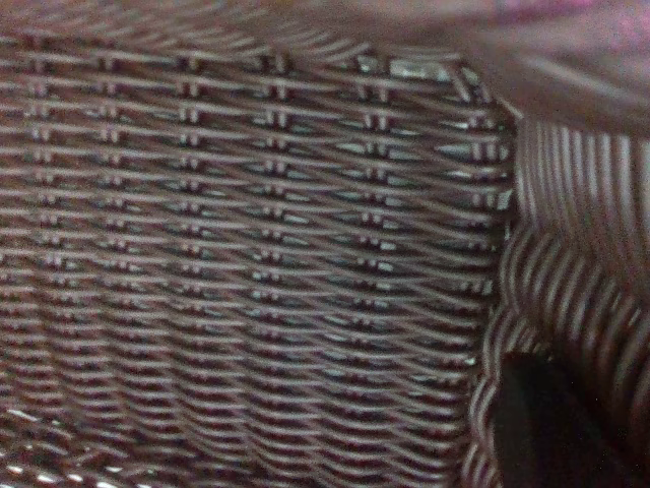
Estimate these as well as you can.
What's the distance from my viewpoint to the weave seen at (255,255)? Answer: approximately 0.177 m
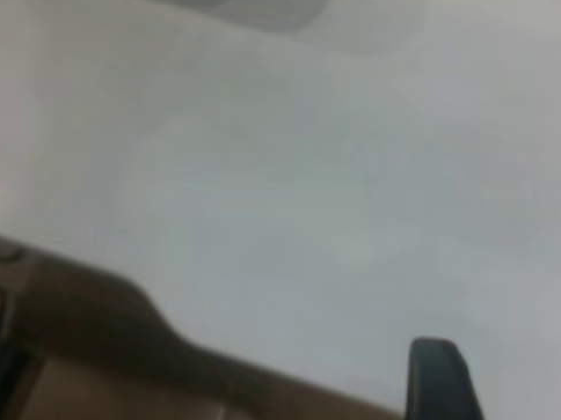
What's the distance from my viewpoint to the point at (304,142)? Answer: approximately 0.459 m
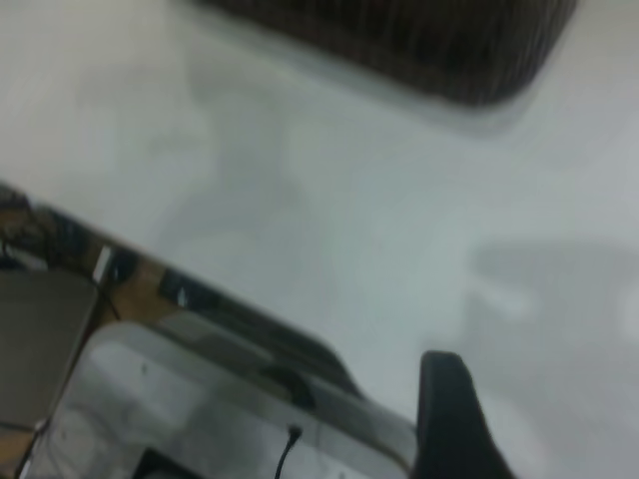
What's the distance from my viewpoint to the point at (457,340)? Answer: approximately 0.442 m
